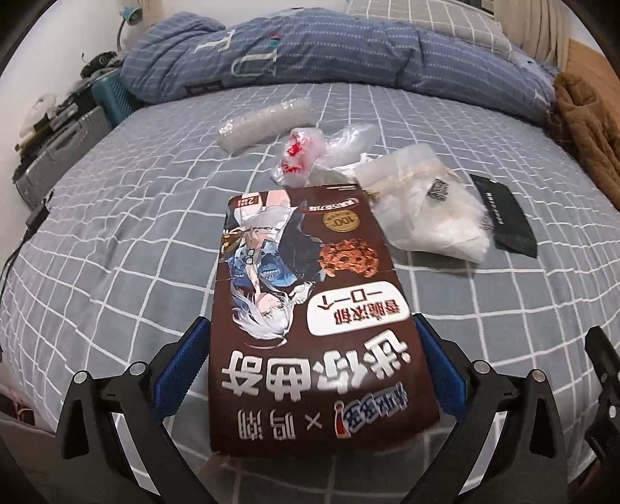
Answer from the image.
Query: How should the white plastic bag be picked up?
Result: gently pinch the loose plastic
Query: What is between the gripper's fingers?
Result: a cookie box
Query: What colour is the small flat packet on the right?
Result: black
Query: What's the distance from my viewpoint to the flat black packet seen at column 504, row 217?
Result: approx. 0.176 metres
